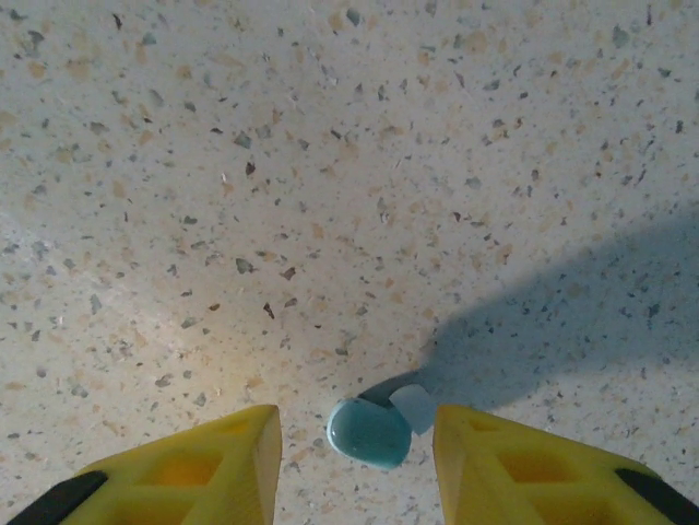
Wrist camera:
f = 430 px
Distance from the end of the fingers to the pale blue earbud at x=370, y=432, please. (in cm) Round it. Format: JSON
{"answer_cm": 1}
